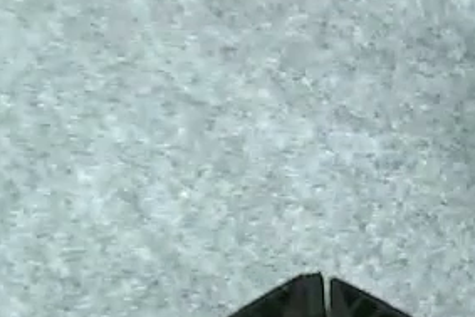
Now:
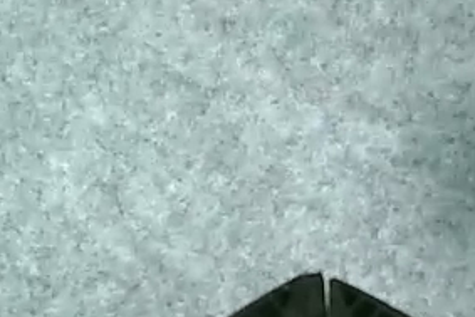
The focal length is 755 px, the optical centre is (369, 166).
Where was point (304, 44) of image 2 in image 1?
[296, 66]
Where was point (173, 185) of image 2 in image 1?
[186, 192]
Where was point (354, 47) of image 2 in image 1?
[340, 67]
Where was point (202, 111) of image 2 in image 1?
[209, 127]
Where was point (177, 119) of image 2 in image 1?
[187, 135]
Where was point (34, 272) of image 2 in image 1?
[65, 273]
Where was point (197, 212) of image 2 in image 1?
[207, 214]
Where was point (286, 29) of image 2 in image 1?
[279, 54]
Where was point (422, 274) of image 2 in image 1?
[405, 261]
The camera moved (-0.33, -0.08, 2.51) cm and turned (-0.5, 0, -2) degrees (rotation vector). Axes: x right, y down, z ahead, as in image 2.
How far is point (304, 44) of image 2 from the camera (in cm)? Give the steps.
Match in image 1: (296, 66)
Lens distortion: small
With the camera's turn undone = (296, 66) rotated by (0.5, 0, 2) degrees = (300, 57)
Parallax in y = 57 - 44 = 13 px
Pixels from centre = 57 - 166 = -109 px
Depth = (focal length * move down - pixels from centre * move ahead) / parallax = (755 * (-0.08) - (-109) * 2.51) / 13 = (-60.4 - (-273.59)) / 13 = 213.19 / 13 = 16.4 cm
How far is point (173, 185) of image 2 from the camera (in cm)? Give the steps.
Match in image 1: (186, 192)
Lens distortion: small
With the camera's turn undone = (186, 192) rotated by (0.5, 0, 2) degrees = (185, 179)
Parallax in x = 185 - 173 = 12 px
Pixels from centre = 185 - 369 = -184 px
Depth = (focal length * move right - pixels from centre * move ahead) / parallax = (755 * (-0.33) - (-184) * 2.51) / 12 = (-249.15 - (-461.84)) / 12 = 212.69 / 12 = 17.7 cm
